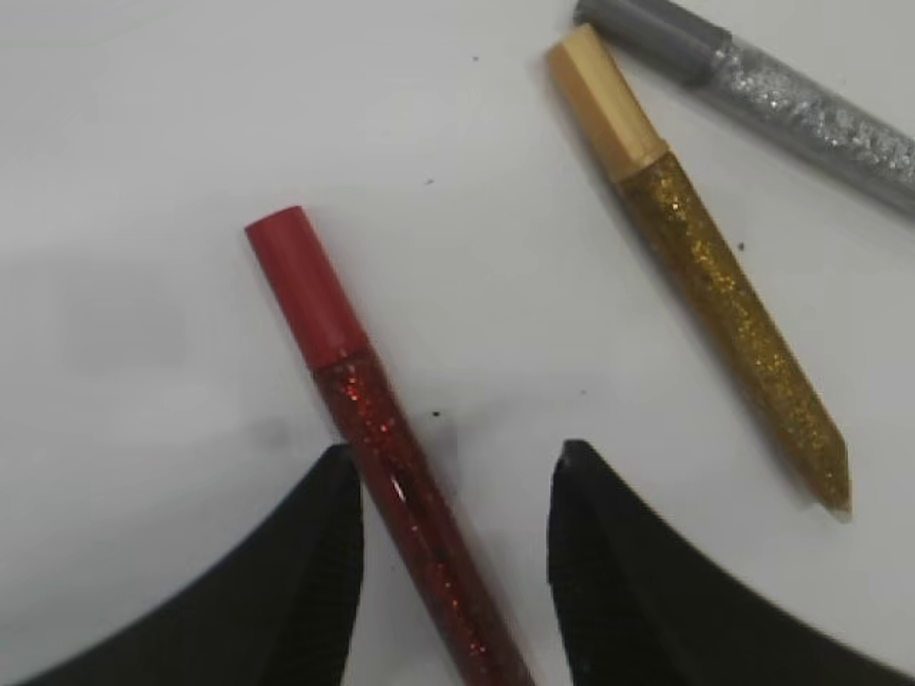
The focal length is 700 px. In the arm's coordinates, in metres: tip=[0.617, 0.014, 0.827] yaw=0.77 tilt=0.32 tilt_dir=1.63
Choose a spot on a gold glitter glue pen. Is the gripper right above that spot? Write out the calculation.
Gold glitter glue pen: at (701, 263)
Where the gripper would land: (415, 400)
Offset right in the image ≈ 0.062 m
Offset up in the image ≈ 0.030 m
Image right, in the arm's axes = (cos(yaw), sin(yaw)) = (cos(0.77), sin(0.77)) = (0.718, 0.696)
Image up, in the arm's axes = (-sin(yaw), cos(yaw)) = (-0.696, 0.718)
Move = offset right × image right + offset up × image up = 0.062 × (0.718, 0.696) + 0.030 × (-0.696, 0.718) = (0.024, 0.065) m
New position = tip + move = (0.617, 0.014) + (0.024, 0.065) = (0.641, 0.079) m
Length of the move = √(0.024² + 0.065²) = 0.069 m
Lined up (within 0.02 m)? 0.069 ≥ 0.02, so no
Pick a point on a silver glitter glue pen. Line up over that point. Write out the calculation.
Silver glitter glue pen: at (751, 93)
Where the gripper would land: (415, 400)
Offset right in the image ≈ 0.075 m
Offset up in the image ≈ 0.067 m
Image right, in the arm's axes = (cos(yaw), sin(yaw)) = (cos(0.77), sin(0.77)) = (0.718, 0.696)
Image up, in the arm's axes = (-sin(yaw), cos(yaw)) = (-0.696, 0.718)
Move = offset right × image right + offset up × image up = 0.075 × (0.718, 0.696) + 0.067 × (-0.696, 0.718) = (0.007, 0.100) m
New position = tip + move = (0.617, 0.014) + (0.007, 0.100) = (0.624, 0.114) m
Length of the move = √(0.007² + 0.100²) = 0.100 m
Lined up before the move (within 0.02 m)? 0.100 ≥ 0.02, so no
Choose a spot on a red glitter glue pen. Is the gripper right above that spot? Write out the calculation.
Red glitter glue pen: at (379, 445)
Where the gripper would land: (415, 400)
Offset right in the image ≈ -0.009 m
Offset up in the image ≈ -0.005 m
Image right, in the arm's axes = (cos(yaw), sin(yaw)) = (cos(0.77), sin(0.77)) = (0.718, 0.696)
Image up, in the arm's axes = (-sin(yaw), cos(yaw)) = (-0.696, 0.718)
Move = offset right × image right + offset up × image up = -0.009 × (0.718, 0.696) + (-0.005) × (-0.696, 0.718) = (-0.003, -0.010) m
New position = tip + move = (0.617, 0.014) + (-0.003, -0.010) = (0.614, 0.004) m
Length of the move = √((-0.003)² + (-0.010)²) = 0.010 m
Lined up (within 0.02 m)? 0.010 < 0.02, so yes
